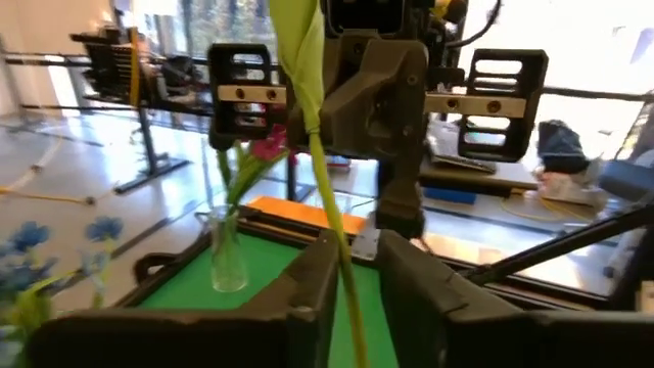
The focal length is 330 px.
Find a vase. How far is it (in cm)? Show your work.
Pixel: (228, 261)
Opposite edges: (212, 249), (241, 248)
Apparent size = √((241 − 212)² + (249 − 248)²) = 29 px
Physical size ≈ 4.5 cm
Distance = focal length × physical size ÷ apparent size = 330 × 4.5 ÷ 29 = 51.2 cm
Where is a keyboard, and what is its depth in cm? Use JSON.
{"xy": [444, 147], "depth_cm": 98.9}
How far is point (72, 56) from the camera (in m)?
3.48
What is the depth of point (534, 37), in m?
2.80
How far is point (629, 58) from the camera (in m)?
2.65
